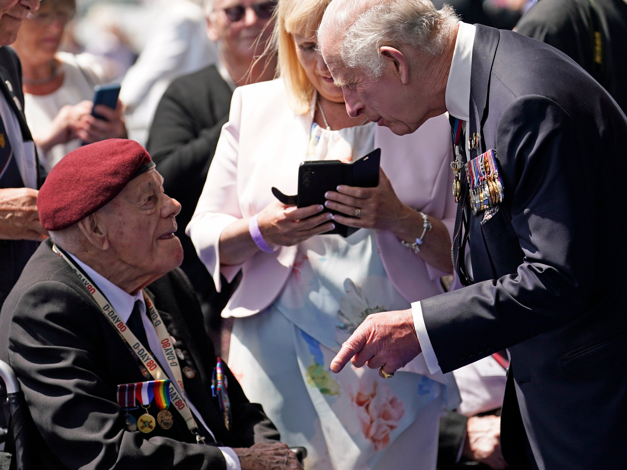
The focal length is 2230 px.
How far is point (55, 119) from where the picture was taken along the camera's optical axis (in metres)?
7.63

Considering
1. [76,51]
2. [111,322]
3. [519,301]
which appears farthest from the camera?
[76,51]

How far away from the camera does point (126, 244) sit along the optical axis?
539cm

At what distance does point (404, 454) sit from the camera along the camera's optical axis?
5.91 metres

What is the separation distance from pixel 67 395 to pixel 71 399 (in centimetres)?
1

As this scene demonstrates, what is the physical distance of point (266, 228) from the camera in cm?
575

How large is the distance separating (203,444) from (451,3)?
20.3 ft

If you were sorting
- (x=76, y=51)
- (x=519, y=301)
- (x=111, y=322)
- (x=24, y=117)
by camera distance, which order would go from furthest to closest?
1. (x=76, y=51)
2. (x=24, y=117)
3. (x=111, y=322)
4. (x=519, y=301)

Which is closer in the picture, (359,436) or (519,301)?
(519,301)

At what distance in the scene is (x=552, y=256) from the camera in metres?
4.33

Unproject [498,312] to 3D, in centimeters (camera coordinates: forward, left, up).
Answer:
(443, -37, -15)

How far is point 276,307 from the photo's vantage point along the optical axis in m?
6.03

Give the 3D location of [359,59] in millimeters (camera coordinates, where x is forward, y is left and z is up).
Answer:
(4636, -96, 366)

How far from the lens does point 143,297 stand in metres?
5.66

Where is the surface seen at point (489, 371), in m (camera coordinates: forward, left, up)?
(6.64, -0.52, -0.41)

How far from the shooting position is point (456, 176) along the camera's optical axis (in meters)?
4.87

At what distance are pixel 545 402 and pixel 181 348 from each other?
1.29 m

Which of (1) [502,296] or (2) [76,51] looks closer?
(1) [502,296]

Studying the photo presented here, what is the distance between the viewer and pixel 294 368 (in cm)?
601

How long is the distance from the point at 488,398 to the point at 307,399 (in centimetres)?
84

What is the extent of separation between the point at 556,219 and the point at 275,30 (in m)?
1.91

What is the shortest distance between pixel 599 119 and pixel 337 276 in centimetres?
159
